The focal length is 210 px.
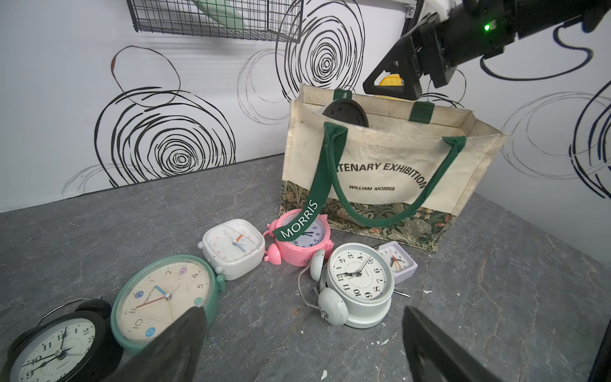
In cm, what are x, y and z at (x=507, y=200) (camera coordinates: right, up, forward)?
(59.2, -2.0, 61.9)

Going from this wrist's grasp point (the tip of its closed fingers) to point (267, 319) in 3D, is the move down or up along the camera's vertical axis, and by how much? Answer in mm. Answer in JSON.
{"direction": "down", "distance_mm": 123}

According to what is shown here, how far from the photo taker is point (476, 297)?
37.2cm

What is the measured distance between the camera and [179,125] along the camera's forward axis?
1.807 feet

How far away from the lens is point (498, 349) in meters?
0.31

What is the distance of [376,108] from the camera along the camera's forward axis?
0.44 m

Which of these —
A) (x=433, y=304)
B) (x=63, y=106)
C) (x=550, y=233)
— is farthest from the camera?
(x=550, y=233)

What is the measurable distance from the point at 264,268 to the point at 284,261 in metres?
0.04

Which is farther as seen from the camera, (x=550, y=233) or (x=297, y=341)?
(x=550, y=233)

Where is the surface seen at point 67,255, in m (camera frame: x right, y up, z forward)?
(-0.401, -0.099, 0.362)

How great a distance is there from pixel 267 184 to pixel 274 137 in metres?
0.21

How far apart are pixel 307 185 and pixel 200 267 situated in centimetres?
22.0

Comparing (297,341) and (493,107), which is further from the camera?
(493,107)

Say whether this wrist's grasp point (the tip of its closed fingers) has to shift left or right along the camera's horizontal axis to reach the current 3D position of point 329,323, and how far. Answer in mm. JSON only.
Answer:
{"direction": "right", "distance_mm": 38}

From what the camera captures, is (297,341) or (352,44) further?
(352,44)

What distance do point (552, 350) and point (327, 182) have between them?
40.8 cm

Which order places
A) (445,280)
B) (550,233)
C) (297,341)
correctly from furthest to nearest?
(550,233)
(445,280)
(297,341)

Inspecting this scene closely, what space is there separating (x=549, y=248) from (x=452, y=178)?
356mm

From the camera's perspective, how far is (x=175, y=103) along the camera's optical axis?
1.722 ft

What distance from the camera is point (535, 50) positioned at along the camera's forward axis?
51.0cm

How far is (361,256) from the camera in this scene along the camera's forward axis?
1.195 feet

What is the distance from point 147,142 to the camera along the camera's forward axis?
53.2 cm

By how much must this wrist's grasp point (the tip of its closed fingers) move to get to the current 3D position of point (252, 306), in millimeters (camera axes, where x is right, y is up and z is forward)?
(-78, -111, 231)

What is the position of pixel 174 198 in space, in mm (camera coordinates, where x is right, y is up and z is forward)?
(-297, -12, 492)

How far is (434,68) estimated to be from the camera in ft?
0.82

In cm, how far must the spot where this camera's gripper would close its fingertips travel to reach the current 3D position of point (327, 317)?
23.0

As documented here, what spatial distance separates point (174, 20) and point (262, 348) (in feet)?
1.88
